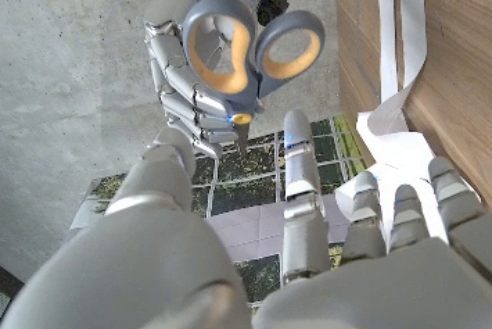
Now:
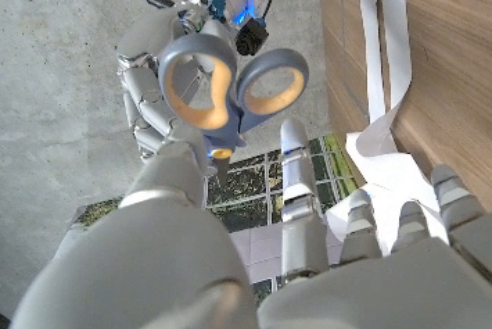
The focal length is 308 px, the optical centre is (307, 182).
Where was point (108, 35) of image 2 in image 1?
[122, 8]
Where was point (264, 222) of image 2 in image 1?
[273, 200]
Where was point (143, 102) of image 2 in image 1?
[169, 67]
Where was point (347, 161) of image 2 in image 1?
[356, 143]
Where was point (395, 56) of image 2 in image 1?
[410, 33]
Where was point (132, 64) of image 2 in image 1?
[158, 31]
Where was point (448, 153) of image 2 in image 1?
[460, 132]
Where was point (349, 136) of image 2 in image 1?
[361, 116]
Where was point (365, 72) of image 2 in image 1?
[378, 51]
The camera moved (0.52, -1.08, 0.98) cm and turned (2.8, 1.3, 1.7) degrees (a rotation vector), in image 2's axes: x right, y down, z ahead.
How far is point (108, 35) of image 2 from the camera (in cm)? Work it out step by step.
Same point in image 1: (122, 8)
Lens distortion: small, but non-square pixels can throw off triangulation
Estimated depth ~ 82.3 cm
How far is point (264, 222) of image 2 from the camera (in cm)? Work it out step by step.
Same point in image 1: (273, 200)
Lens distortion: small
Corrected for the turn = (273, 200) rotated by (-2.8, -1.3, -1.7) degrees = (267, 216)
Parallax in y = 216 - 222 = -6 px, too small to triangulate
Estimated depth ~ 84.8 cm
